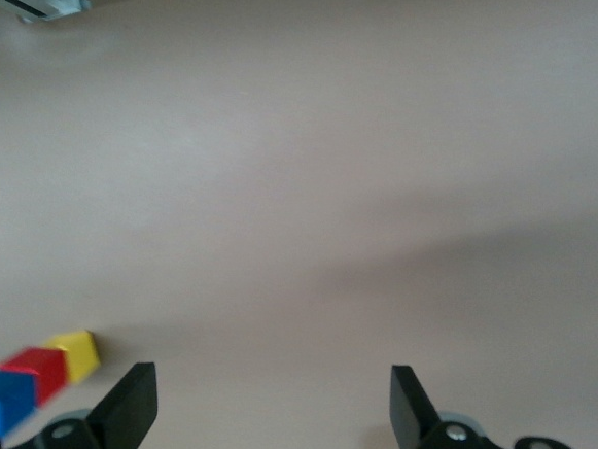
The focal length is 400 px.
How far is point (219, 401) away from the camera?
0.53 m

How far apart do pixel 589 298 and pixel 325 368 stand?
332 mm

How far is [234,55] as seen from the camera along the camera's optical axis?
45.7 cm

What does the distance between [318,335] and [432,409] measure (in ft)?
1.31

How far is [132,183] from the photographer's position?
0.49 meters

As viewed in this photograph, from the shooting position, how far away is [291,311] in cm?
50.3

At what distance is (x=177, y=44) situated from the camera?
1.511 ft

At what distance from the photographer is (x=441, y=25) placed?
1.422 ft

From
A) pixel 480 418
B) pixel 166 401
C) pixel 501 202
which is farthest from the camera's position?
pixel 166 401

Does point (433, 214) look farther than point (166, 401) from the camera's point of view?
No

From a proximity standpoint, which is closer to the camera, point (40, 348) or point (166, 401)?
point (40, 348)

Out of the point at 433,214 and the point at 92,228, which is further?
the point at 92,228

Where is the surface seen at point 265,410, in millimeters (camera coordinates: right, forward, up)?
(-46, 530, -250)

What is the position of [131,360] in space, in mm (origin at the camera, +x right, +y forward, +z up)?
(-227, 536, -185)

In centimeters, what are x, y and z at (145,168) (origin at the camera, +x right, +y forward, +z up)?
(-18.7, 48.9, 6.8)

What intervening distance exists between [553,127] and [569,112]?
0.88 inches

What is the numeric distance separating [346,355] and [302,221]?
0.18 metres

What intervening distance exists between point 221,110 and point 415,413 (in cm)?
42.1

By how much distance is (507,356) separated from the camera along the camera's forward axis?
0.49 metres

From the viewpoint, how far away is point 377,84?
0.45 meters

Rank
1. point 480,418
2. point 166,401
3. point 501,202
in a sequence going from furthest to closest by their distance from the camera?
point 166,401, point 480,418, point 501,202

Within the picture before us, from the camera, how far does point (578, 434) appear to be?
1.635 ft

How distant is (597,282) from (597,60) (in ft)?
0.83
